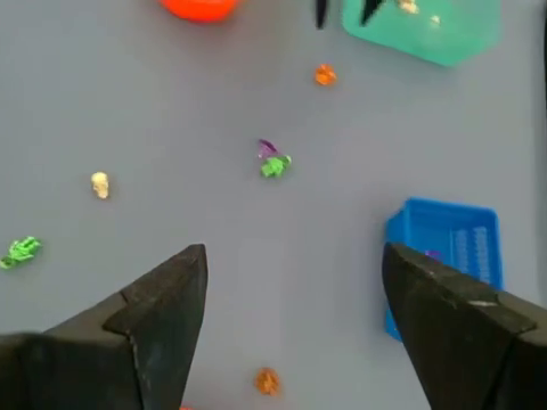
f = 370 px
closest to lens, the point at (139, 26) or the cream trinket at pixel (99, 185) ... the cream trinket at pixel (99, 185)
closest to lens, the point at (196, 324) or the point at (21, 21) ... the point at (196, 324)
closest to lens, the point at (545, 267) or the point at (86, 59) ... the point at (86, 59)
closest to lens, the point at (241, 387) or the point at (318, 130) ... the point at (241, 387)
